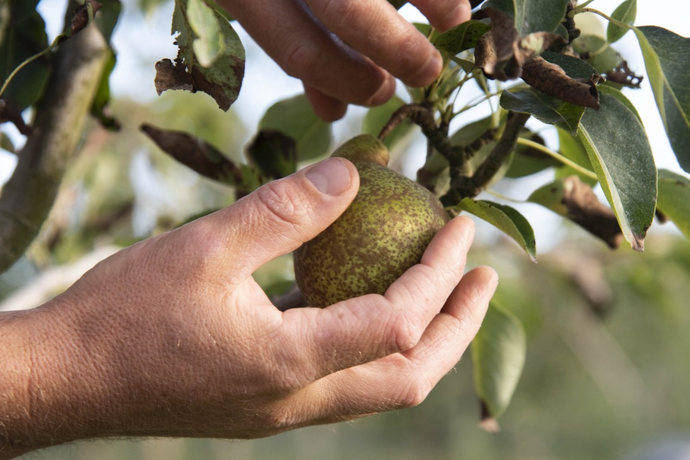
1. What distance is the leaf stem seen at 556,157 from the camera at? Use cm.
44.4 centimetres
2. Guess the length of the leaf stem seen at 556,157. Use cm.
4.2 centimetres
3. how long the green leaf seen at 622,166 in real life
Use cm.
6.0 centimetres
